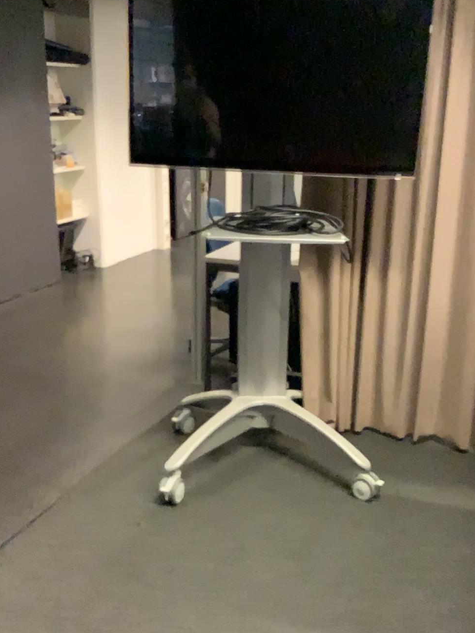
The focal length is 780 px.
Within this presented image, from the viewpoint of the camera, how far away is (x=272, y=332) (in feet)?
11.0

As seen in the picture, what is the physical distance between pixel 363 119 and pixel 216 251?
2.60 ft

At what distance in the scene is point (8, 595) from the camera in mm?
2426

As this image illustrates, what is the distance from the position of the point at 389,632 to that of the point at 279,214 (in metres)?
1.56

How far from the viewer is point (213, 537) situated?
109 inches

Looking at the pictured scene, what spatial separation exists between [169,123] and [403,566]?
1.80m

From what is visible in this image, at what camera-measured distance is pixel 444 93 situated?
319 centimetres

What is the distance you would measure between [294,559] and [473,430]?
1.21m

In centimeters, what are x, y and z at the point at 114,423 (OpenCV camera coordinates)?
(-58, 51, 373)

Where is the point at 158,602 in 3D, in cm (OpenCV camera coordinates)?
(-24, 88, 239)

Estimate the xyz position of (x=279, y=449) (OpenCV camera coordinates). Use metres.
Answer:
(0.18, 0.58, 3.42)

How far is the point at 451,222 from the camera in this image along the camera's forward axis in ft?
10.8

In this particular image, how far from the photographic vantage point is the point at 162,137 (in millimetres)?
2980

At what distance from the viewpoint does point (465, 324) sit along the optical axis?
335cm

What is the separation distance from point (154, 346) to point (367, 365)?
5.78 feet

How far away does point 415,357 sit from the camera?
3.47 meters

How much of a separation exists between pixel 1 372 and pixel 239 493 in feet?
6.29

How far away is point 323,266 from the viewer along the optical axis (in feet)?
11.3
